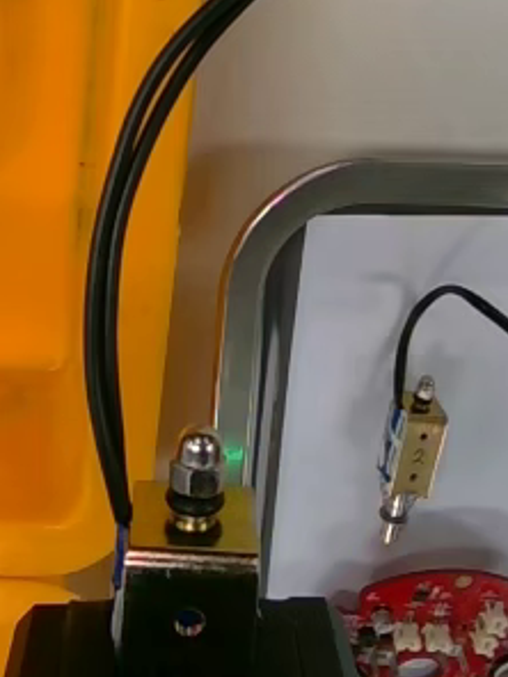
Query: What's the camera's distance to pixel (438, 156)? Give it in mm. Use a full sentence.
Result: Looking through the camera, pixel (438, 156) is about 265 millimeters away.
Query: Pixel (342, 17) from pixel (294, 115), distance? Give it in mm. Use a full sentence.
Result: Between pixel (342, 17) and pixel (294, 115), the distance is 30 millimeters.
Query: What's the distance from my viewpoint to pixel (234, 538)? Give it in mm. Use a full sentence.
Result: The photo places pixel (234, 538) at a depth of 103 millimeters.
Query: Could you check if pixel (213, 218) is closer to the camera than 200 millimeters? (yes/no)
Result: no
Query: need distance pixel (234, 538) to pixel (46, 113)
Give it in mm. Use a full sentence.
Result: The 3D distance between pixel (234, 538) and pixel (46, 113) comes to 169 millimeters.
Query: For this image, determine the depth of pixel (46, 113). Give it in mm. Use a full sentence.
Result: Measured from the camera, pixel (46, 113) is 239 millimeters away.
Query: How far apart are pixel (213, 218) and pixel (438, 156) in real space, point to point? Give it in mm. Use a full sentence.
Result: Pixel (213, 218) and pixel (438, 156) are 68 millimeters apart.
